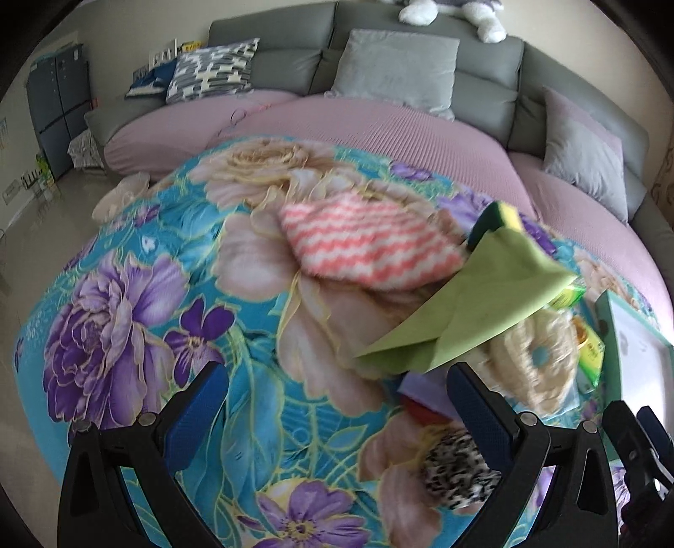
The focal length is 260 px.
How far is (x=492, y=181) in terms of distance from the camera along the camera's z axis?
0.393 meters

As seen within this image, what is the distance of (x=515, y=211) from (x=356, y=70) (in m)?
0.751

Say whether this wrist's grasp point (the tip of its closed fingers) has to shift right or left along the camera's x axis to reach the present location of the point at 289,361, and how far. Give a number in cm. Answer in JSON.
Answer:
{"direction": "left", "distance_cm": 3.3}

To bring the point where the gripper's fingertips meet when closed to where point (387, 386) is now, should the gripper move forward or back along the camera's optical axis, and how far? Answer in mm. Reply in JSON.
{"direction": "forward", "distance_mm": 42}

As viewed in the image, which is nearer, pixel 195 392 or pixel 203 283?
pixel 195 392

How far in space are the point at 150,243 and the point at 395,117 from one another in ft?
1.957

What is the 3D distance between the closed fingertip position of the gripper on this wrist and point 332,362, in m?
0.053

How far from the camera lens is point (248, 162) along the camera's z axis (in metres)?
0.331

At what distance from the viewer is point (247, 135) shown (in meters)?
0.453

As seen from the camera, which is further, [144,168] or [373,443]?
[144,168]

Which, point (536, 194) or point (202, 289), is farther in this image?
point (536, 194)

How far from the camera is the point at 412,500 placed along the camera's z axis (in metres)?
0.119

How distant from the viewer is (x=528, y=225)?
30.6cm

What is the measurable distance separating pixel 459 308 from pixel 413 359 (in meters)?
0.046

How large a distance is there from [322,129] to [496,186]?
0.356 m

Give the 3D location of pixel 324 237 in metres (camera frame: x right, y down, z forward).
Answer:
(-0.009, -0.044, 0.213)

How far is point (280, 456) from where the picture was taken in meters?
0.135

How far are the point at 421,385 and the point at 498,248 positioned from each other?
4.80 inches

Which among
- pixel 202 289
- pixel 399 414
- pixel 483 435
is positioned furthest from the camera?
pixel 202 289

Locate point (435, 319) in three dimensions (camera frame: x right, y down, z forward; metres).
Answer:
(0.068, 0.020, 0.168)

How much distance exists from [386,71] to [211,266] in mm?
790

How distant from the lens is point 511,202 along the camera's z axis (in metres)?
0.367

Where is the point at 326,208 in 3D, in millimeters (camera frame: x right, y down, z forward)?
(-9, -77, 236)

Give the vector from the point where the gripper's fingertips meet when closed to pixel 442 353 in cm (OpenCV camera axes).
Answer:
(6.0, 0.1, 0.4)

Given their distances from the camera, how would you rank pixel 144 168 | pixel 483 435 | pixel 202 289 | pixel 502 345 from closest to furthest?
pixel 483 435 → pixel 502 345 → pixel 202 289 → pixel 144 168

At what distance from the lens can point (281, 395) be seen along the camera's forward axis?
0.530ft

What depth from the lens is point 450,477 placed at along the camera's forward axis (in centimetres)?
11.6
